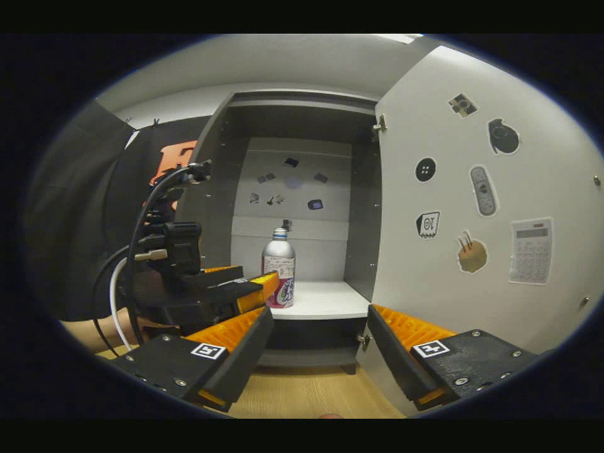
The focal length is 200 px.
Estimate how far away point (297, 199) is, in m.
0.671
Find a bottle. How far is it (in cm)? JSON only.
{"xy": [279, 252], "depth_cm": 39.0}
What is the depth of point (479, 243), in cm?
14.9
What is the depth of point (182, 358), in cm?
5.3
